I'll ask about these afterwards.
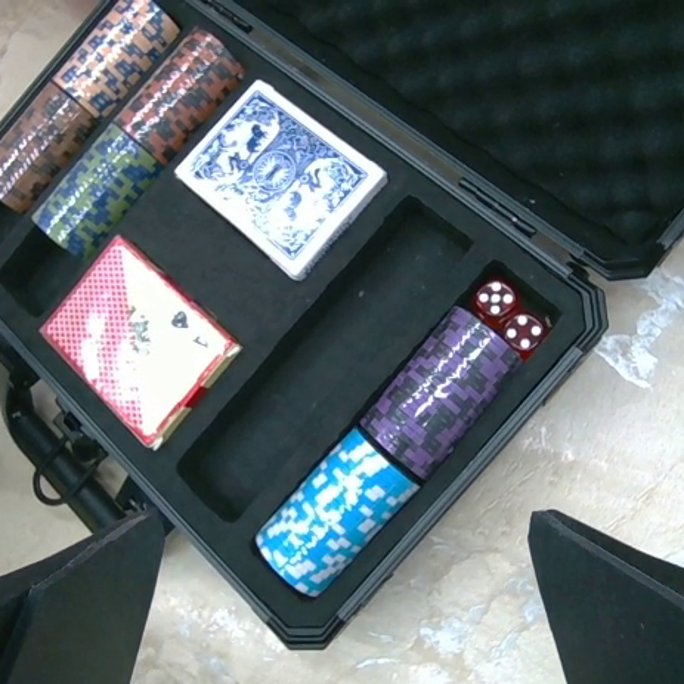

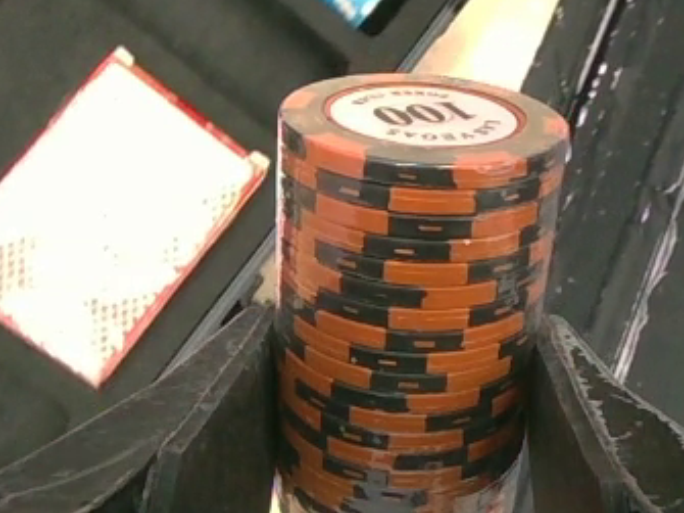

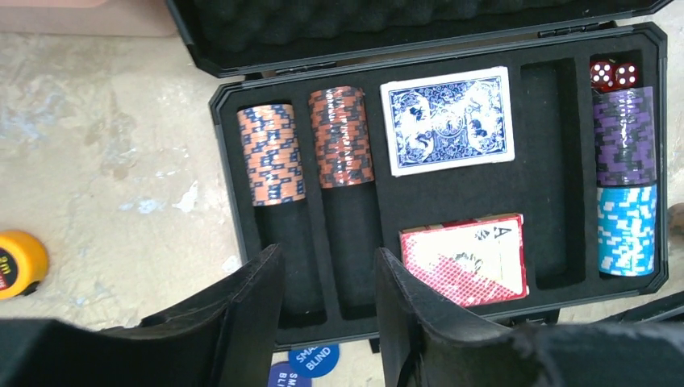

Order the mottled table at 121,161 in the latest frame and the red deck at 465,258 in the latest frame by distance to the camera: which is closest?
The red deck.
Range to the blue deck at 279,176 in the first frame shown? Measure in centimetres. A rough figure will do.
Approximately 31 cm.
